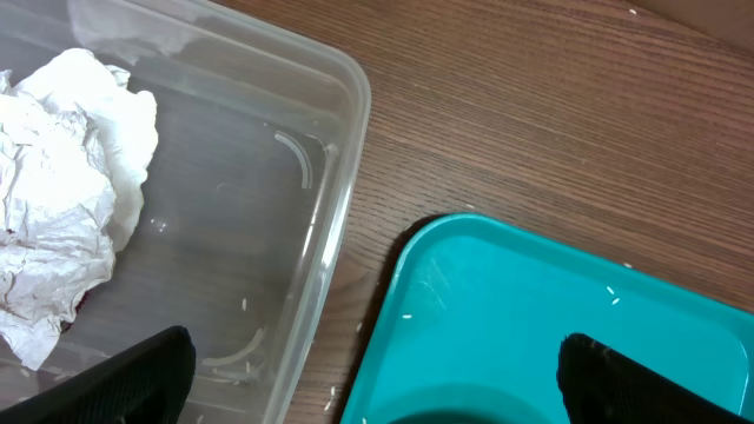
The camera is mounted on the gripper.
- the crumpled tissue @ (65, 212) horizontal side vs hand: left
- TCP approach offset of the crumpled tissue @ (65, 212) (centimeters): 8.6
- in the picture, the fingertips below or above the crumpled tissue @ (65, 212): below
